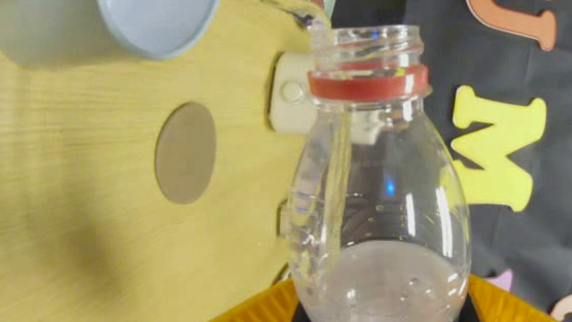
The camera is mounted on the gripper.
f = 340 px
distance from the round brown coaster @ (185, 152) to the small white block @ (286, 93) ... 19.5 cm.
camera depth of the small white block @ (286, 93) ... 46.0 cm.
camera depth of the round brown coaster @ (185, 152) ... 32.3 cm.
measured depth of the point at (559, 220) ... 77.0 cm.
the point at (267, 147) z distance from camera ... 50.9 cm.
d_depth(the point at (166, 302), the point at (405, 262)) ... 20.6 cm.
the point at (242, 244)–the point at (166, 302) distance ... 17.5 cm.
